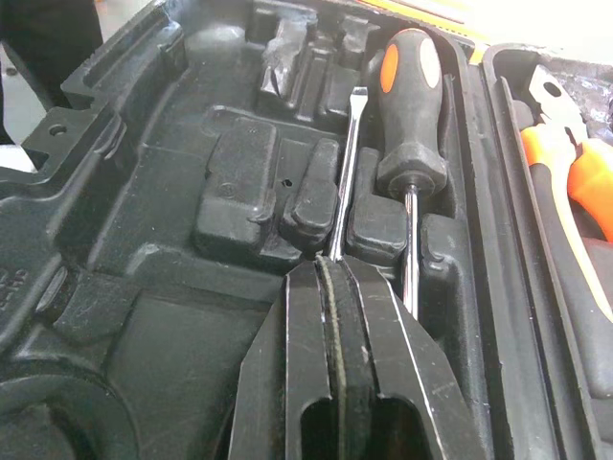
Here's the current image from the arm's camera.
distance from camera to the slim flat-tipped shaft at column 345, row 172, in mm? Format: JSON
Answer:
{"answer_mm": 128}
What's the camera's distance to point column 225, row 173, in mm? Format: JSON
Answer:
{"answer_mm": 118}
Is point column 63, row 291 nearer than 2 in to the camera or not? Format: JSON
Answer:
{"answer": false}
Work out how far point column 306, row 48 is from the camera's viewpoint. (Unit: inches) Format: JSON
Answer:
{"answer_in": 7.0}
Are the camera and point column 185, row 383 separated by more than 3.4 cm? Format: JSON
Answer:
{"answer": true}
